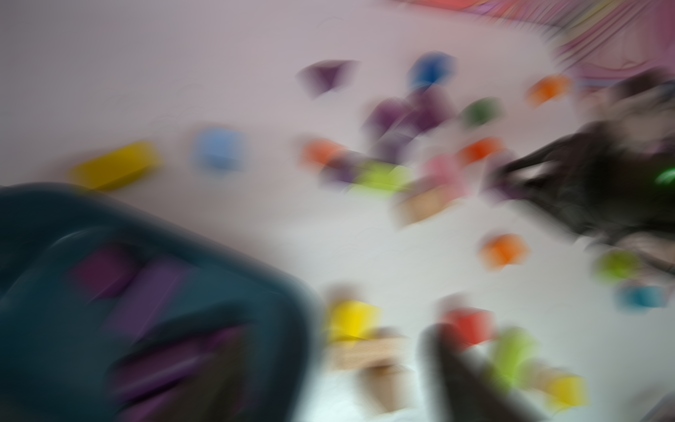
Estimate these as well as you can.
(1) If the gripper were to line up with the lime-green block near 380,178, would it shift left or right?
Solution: right
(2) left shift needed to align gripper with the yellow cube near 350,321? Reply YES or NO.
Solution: NO
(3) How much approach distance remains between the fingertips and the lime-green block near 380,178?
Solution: roughly 21.8 centimeters
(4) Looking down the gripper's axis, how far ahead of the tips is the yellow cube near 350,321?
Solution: roughly 9.5 centimeters
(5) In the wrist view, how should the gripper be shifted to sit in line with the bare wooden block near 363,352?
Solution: 2.5 centimeters right / 14.4 centimeters down
